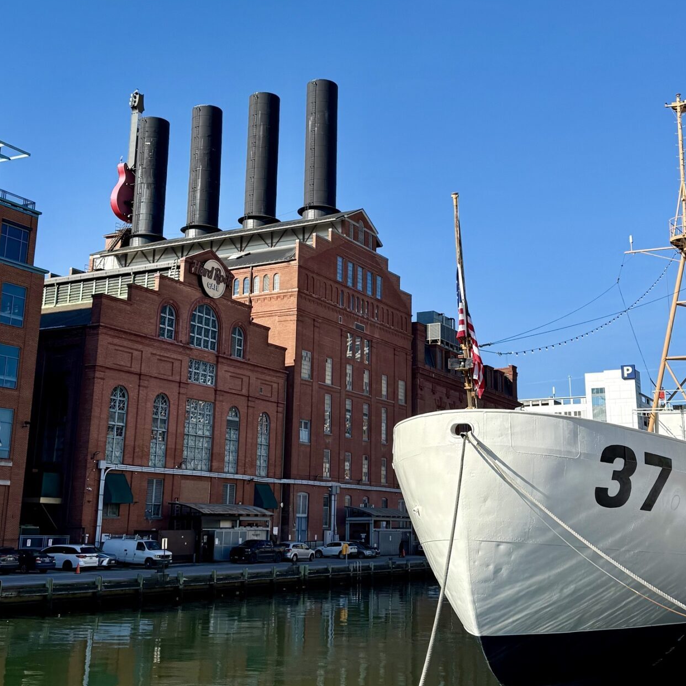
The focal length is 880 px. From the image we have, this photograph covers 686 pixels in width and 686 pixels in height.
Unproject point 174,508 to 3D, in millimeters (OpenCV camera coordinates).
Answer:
(-10225, 10087, 55868)

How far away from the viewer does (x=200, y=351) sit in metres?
59.7

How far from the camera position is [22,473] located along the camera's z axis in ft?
157

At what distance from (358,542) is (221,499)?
1493 cm

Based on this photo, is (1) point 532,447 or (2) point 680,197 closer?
(1) point 532,447

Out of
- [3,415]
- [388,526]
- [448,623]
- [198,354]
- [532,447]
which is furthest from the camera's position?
[388,526]

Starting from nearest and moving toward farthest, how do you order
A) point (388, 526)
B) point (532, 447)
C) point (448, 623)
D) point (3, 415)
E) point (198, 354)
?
point (532, 447)
point (448, 623)
point (3, 415)
point (198, 354)
point (388, 526)

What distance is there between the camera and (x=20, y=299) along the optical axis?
49.3 meters

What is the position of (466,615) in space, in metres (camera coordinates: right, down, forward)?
(2.17, 4.76, 15.67)

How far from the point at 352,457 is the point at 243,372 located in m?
15.3

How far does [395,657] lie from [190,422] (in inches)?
1413

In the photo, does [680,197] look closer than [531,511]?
No

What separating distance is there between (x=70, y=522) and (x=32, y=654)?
2648cm

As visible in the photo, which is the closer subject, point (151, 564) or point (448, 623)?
point (448, 623)

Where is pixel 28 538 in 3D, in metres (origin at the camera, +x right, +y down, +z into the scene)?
(-16.39, 10.18, 48.71)

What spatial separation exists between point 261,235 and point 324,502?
24478mm

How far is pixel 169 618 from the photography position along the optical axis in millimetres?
34185

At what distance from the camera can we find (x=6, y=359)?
4827cm

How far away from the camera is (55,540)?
49230 millimetres

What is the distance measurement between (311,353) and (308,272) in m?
6.45

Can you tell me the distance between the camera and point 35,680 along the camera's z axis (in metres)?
21.4

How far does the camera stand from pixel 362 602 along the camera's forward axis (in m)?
42.4

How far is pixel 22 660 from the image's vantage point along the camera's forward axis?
2432cm
